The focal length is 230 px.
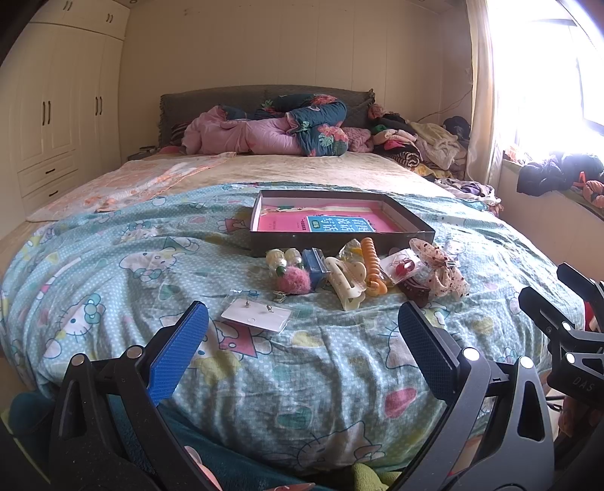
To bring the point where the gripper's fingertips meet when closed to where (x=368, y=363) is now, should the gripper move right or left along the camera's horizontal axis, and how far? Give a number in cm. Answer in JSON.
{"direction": "right", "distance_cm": 6.3}

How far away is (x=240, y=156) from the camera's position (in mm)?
1294

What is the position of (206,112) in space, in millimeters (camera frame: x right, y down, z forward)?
(-862, -1163, 1753)

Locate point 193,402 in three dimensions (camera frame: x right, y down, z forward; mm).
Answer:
(-94, 142, 151)

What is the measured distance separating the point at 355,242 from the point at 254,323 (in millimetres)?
179

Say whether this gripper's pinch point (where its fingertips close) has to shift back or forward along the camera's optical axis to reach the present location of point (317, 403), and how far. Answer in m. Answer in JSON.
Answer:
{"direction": "forward", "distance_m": 0.031}

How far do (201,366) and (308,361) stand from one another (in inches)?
3.94

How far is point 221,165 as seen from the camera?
990 millimetres

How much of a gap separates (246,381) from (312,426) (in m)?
0.070

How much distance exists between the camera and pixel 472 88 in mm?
1333

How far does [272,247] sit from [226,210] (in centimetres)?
20.7

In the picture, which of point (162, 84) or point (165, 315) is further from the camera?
point (162, 84)

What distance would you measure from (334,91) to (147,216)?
2.219 metres

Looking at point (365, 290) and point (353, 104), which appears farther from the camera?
point (353, 104)

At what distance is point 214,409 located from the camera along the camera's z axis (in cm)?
15.1

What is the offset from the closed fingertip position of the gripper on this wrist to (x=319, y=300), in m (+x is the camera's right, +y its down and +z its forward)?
(0.021, 0.033, 0.128)

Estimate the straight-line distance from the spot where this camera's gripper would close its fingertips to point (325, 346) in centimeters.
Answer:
10.3

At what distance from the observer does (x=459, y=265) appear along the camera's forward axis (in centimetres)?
32.4

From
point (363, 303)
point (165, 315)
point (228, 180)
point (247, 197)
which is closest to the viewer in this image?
point (165, 315)

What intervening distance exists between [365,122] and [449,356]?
232.4cm

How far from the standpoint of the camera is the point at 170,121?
183.7 centimetres

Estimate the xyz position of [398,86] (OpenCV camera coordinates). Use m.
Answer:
(1.084, -1.725, 2.017)

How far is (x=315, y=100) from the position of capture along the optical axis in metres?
1.457

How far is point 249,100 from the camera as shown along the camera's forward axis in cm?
188.1

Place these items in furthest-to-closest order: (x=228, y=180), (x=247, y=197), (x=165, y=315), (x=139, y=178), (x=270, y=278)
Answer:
(x=139, y=178), (x=228, y=180), (x=247, y=197), (x=270, y=278), (x=165, y=315)

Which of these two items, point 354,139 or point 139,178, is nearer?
point 139,178

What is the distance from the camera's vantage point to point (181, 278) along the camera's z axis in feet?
0.859
